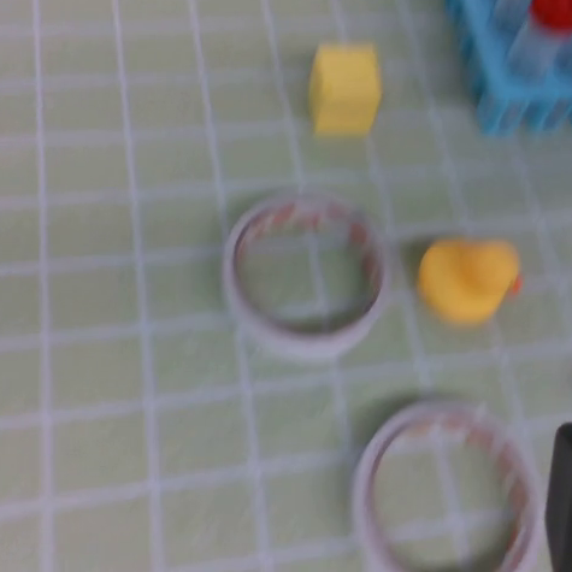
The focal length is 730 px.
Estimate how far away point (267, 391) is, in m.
0.402
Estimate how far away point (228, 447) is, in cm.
38.5
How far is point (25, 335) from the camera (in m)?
0.393
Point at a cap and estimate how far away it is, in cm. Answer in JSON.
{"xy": [561, 12], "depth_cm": 40.2}
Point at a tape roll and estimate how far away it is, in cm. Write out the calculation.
Position in the image: (304, 211)
Edges: (223, 278), (389, 278)
Size in pixels = 389 − 223 = 166 px
True size ≈ 9.6 cm
Distance = focal length × true size ÷ size in pixels = 730 × 9.6 ÷ 166 = 42.2 cm
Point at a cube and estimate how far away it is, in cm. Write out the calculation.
Position in the image: (345, 84)
Edges: (345, 45), (345, 134)
Size in pixels = 134 − 45 = 89 px
True size ≈ 5.6 cm
Distance = focal length × true size ÷ size in pixels = 730 × 5.6 ÷ 89 = 45.9 cm
